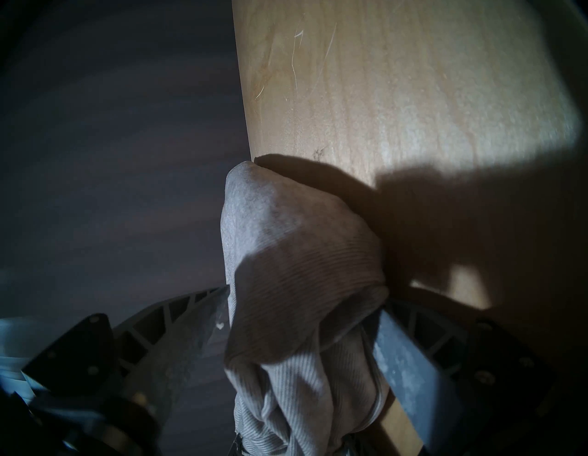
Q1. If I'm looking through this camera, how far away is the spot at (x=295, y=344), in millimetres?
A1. The camera is 81 millimetres from the spot at (x=295, y=344).

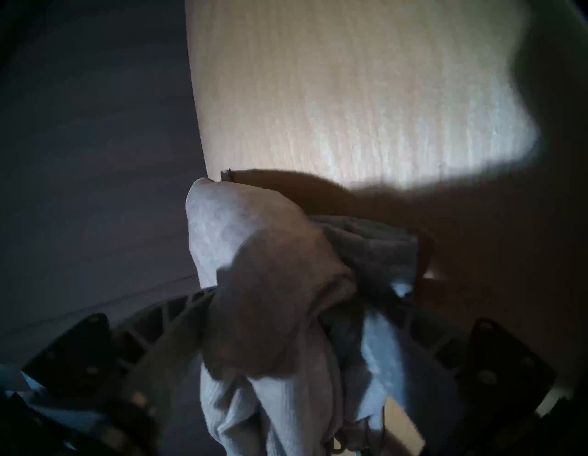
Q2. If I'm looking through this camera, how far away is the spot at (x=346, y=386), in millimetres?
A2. The camera is 105 millimetres from the spot at (x=346, y=386).

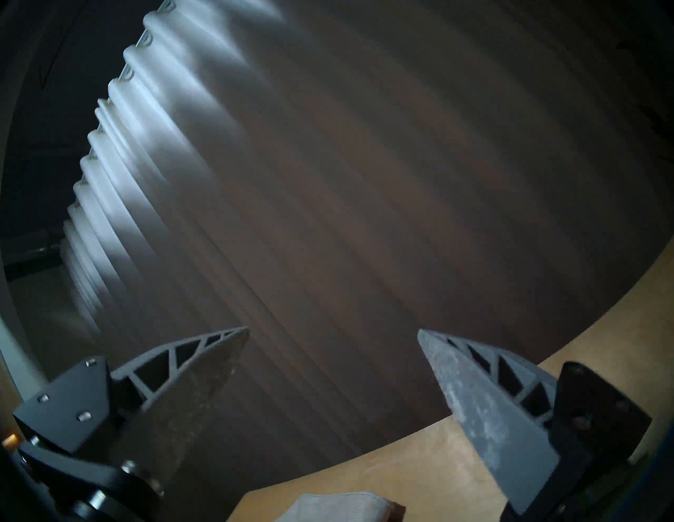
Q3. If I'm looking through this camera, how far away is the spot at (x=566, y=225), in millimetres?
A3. The camera is 668 millimetres from the spot at (x=566, y=225).

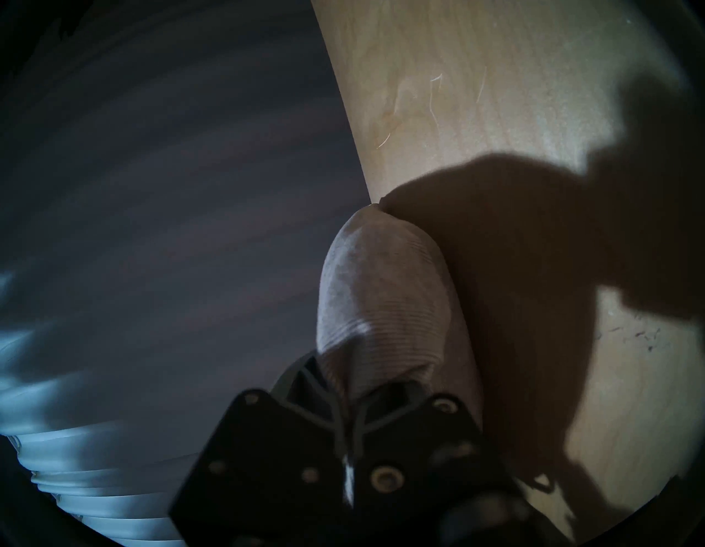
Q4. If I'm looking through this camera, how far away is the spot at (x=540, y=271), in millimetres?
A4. The camera is 123 millimetres from the spot at (x=540, y=271).

